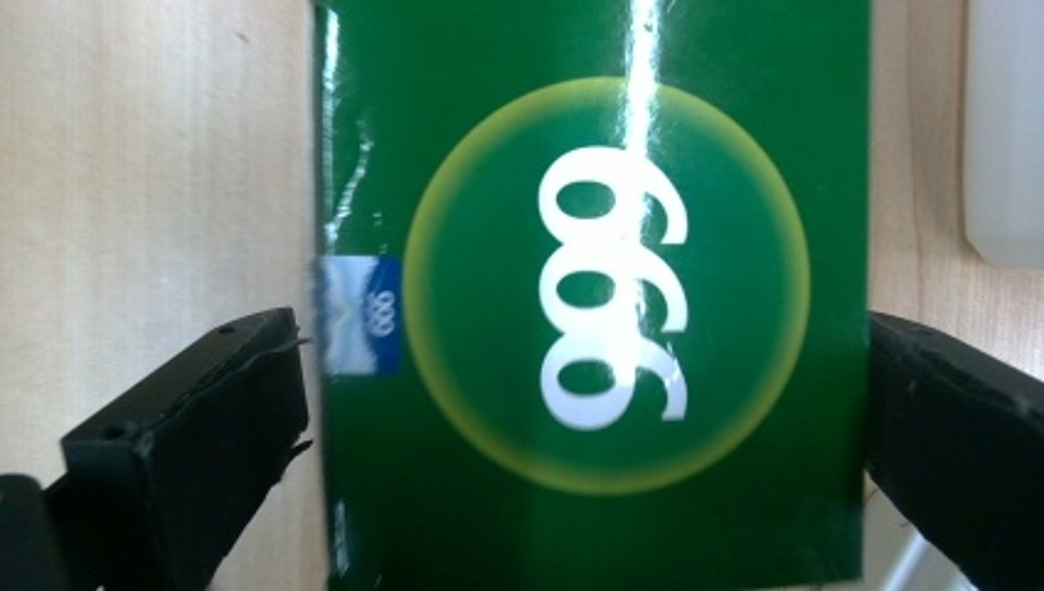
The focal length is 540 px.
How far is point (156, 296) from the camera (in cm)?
13.9
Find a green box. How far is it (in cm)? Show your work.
Location: (592, 289)
Edge pixels: (318, 295), (863, 295)
Size in the image = 863 - 318 = 545 px
Actual size ≈ 7.3 cm
Distance = focal length × actual size / size in the image = 540 × 7.3 / 545 = 7.2 cm
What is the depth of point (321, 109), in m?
0.067
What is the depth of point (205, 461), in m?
0.063
